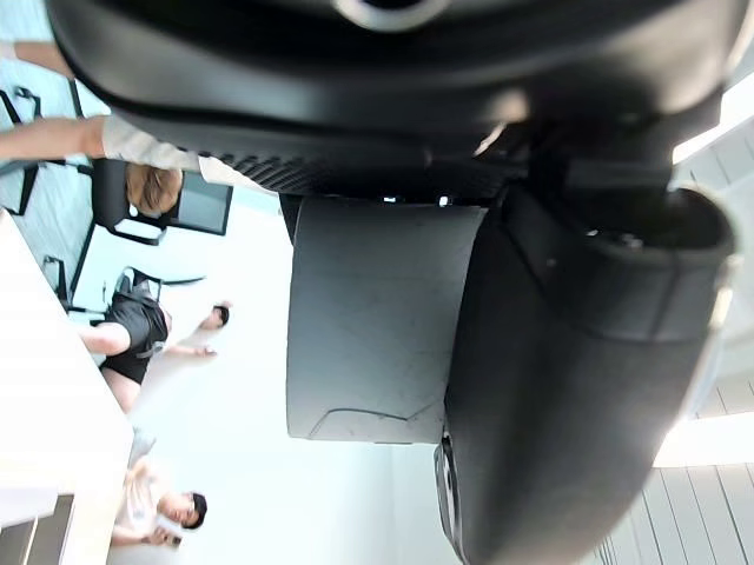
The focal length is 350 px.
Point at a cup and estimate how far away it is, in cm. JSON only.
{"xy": [377, 318], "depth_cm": 7.6}
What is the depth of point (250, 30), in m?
0.037
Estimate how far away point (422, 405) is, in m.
0.080
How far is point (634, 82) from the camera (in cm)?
3.9
